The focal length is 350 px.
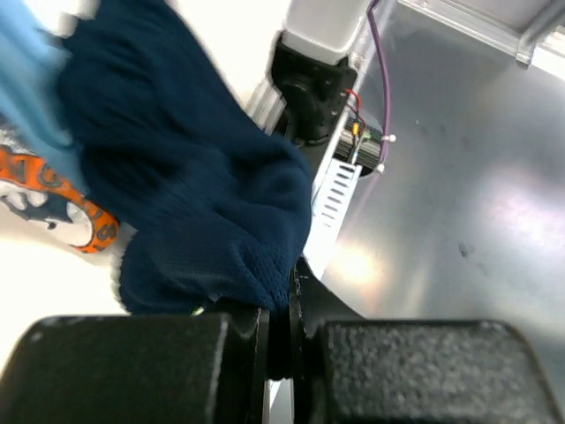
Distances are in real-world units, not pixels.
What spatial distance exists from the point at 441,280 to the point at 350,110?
0.236m

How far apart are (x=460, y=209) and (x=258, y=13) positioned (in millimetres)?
374

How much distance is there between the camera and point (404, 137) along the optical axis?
0.440 meters

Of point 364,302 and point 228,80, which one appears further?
point 228,80

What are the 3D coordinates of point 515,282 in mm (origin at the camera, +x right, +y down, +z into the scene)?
(274, 83, 400)

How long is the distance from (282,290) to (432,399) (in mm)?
69

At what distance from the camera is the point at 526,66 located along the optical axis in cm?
50.2

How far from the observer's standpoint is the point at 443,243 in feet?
1.329

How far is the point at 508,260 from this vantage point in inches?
16.04

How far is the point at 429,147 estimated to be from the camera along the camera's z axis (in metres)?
0.440

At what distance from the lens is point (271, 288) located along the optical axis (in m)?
0.096

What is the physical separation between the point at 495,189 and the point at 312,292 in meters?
0.435

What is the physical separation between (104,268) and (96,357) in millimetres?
366

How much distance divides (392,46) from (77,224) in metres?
0.451

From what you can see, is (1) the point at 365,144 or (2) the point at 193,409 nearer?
(2) the point at 193,409

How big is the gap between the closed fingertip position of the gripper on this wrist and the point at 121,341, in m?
0.118

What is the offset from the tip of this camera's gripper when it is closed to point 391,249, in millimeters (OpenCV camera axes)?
(126, 25, 247)

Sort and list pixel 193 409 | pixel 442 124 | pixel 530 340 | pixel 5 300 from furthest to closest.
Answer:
pixel 442 124, pixel 530 340, pixel 5 300, pixel 193 409

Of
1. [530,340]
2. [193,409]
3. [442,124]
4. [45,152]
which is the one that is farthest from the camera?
[442,124]

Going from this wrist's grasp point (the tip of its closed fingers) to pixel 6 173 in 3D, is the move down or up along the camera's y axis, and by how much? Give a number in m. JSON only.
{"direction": "up", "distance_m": 0.047}

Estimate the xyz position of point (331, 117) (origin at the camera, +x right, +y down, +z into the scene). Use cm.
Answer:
(5.2, -10.4, 37.5)

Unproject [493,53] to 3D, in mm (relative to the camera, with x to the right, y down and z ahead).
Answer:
(311, -236, 501)

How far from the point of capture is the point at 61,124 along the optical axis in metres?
0.250

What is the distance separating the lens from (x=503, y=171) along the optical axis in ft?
1.456

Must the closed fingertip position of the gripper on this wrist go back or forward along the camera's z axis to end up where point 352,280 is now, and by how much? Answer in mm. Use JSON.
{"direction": "forward", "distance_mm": 232}

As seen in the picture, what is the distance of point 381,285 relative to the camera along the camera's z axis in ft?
1.259
